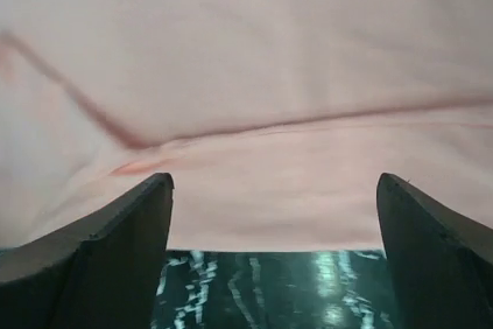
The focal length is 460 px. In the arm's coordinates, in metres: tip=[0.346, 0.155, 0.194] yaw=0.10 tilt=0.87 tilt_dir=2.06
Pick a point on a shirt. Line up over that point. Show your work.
Shirt: pixel (284, 16)
Where the gripper would land: (384, 133)
Gap right in the image ≈ -0.070 m
Gap up in the image ≈ 0.082 m
Image right, in the arm's axes = (cos(yaw), sin(yaw)) = (cos(0.10), sin(0.10)) = (0.995, 0.100)
Image up, in the arm's axes = (-sin(yaw), cos(yaw)) = (-0.100, 0.995)
Move = gap right × image right + gap up × image up = -0.070 × (0.995, 0.100) + 0.082 × (-0.100, 0.995) = (-0.078, 0.075) m
Goal = tip + move = (0.346, 0.155) + (-0.078, 0.075) = (0.268, 0.230) m
Distance to move = √((-0.078)² + 0.075²) = 0.108 m
Already lined up (within 0.02 m)? 0.108 ≥ 0.02, so no
